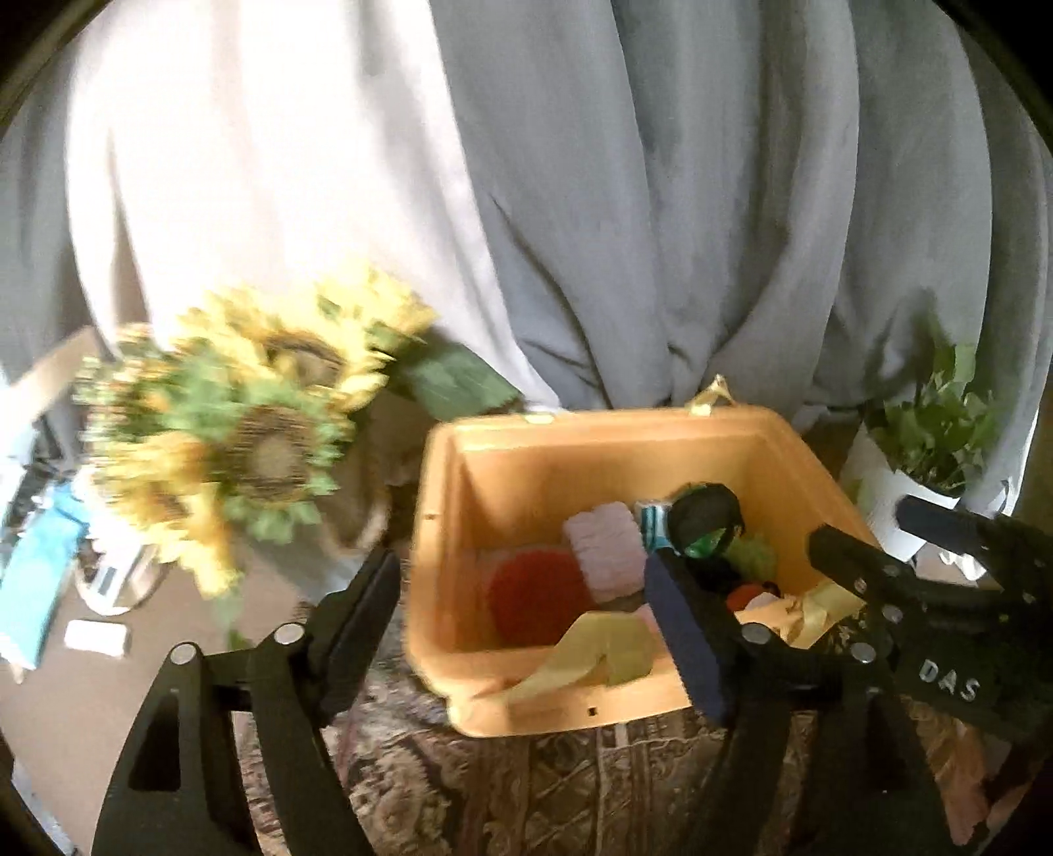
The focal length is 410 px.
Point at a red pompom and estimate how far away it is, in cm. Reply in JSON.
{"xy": [533, 592], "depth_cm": 27.9}
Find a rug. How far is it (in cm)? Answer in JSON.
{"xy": [526, 791], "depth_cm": 20.4}
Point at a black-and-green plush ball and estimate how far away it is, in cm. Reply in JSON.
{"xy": [708, 519], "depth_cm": 27.3}
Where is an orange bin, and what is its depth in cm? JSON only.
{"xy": [455, 527], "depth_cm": 23.8}
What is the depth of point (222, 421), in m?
0.15
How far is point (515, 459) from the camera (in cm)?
30.8
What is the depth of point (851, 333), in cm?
32.3
